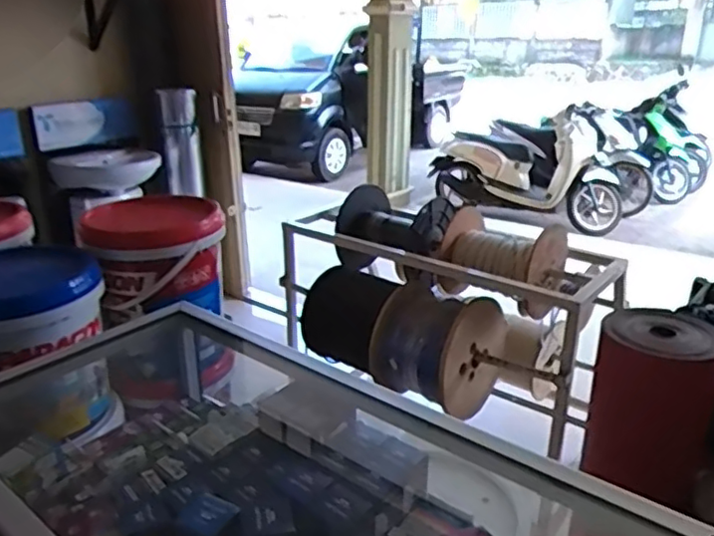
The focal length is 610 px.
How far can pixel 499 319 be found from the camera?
1.82m

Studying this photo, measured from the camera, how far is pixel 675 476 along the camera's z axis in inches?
57.17

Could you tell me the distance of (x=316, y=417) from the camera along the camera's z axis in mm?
730

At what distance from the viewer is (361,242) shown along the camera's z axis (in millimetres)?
1967

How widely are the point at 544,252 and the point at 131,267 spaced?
1.10m

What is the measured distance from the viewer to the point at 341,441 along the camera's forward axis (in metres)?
0.74

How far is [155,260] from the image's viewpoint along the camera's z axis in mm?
1328

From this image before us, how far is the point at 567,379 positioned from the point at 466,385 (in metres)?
0.29

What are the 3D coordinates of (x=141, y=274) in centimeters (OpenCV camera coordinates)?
(-47.1, 1.4, 131.9)

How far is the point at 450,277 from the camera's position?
6.275 feet

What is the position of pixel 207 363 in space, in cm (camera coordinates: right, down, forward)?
(-37.1, 23.6, 150.0)

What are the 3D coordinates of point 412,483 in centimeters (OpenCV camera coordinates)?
(6.4, 24.8, 70.7)

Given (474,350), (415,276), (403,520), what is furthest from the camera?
(415,276)

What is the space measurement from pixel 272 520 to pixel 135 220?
950 millimetres

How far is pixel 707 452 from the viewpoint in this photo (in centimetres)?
145.4

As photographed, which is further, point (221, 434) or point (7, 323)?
point (7, 323)

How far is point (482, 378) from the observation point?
1856mm

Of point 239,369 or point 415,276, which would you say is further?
point 415,276

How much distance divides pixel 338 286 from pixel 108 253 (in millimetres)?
891

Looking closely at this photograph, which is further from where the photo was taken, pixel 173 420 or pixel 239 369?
pixel 239 369

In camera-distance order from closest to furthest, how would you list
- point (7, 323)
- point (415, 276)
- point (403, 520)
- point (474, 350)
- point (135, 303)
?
point (403, 520) < point (7, 323) < point (135, 303) < point (474, 350) < point (415, 276)

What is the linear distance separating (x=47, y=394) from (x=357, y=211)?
1.26 meters

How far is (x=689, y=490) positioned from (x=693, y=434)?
125mm
